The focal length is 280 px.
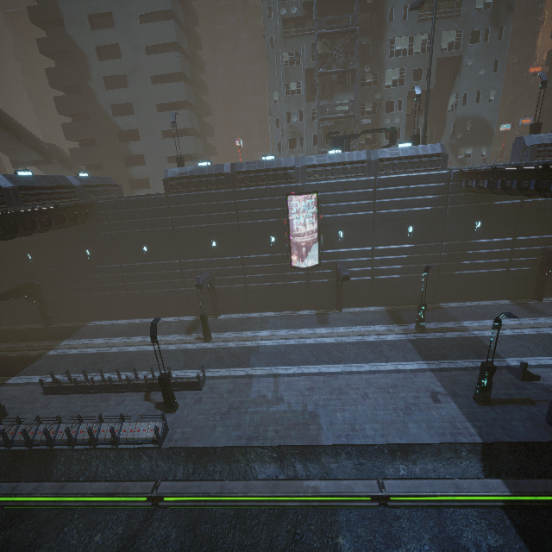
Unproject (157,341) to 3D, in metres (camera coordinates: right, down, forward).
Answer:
(-6.39, 3.55, 14.87)

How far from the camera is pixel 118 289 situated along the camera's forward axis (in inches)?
1081

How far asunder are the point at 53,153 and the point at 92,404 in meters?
35.8

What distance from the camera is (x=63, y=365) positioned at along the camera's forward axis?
21750mm

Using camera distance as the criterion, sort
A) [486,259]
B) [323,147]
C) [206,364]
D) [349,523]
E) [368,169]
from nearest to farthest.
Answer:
[349,523]
[206,364]
[368,169]
[486,259]
[323,147]

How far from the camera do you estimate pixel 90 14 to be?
104 feet

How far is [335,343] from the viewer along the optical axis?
21469mm

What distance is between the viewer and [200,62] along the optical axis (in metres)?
40.9

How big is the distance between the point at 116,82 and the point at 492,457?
4904 centimetres

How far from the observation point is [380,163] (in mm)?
22859

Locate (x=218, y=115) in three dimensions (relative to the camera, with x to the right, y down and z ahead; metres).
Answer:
(-12.69, -35.59, 61.06)

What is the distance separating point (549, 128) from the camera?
4319 centimetres

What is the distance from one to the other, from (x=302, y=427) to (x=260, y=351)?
24.9 feet

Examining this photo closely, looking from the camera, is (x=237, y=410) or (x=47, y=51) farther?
(x=47, y=51)

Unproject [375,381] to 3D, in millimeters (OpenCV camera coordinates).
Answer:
(6215, 6592, 17219)

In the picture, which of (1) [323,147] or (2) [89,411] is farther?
(1) [323,147]

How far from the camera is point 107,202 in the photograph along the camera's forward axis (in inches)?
971

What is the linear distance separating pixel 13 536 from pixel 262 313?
19.9m

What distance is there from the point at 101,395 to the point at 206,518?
427 inches

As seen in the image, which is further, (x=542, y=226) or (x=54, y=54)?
(x=54, y=54)

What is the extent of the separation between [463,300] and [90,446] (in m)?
30.7

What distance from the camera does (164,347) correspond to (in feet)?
75.6

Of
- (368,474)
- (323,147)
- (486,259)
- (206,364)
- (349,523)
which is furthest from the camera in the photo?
(323,147)
